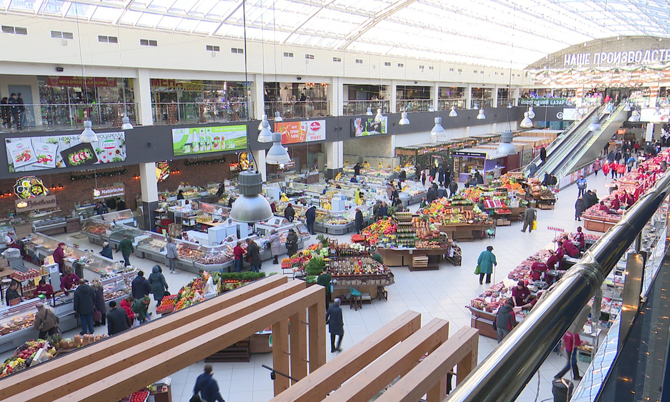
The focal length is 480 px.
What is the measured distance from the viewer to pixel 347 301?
35.8 feet

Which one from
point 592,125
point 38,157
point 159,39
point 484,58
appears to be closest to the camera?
point 38,157

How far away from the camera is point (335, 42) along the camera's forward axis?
2414 centimetres

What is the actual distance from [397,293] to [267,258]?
4.39 meters

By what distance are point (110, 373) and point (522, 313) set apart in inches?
286

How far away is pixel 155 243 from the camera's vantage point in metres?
14.7

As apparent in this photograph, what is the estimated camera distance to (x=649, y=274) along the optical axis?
159 centimetres

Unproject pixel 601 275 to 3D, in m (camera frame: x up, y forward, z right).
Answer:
(-0.13, 0.85, 0.47)

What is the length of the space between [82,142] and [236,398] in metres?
11.5

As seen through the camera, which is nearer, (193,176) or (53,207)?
(53,207)

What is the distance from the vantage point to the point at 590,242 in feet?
37.8

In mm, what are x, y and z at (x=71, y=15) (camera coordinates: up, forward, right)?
(5801, 15094, -8269)

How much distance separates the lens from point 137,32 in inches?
650

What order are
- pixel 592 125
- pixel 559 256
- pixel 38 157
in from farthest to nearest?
pixel 592 125
pixel 38 157
pixel 559 256

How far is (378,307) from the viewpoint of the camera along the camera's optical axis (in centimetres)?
1070

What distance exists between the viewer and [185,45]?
1798 cm

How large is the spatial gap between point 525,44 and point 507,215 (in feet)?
77.1

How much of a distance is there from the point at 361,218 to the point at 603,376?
15066mm

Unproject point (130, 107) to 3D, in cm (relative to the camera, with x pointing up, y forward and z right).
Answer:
(330, 1702, -723)

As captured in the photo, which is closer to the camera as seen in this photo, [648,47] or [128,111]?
[128,111]

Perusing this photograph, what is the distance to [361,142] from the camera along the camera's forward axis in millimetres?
29266

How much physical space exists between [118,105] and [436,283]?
40.0 feet
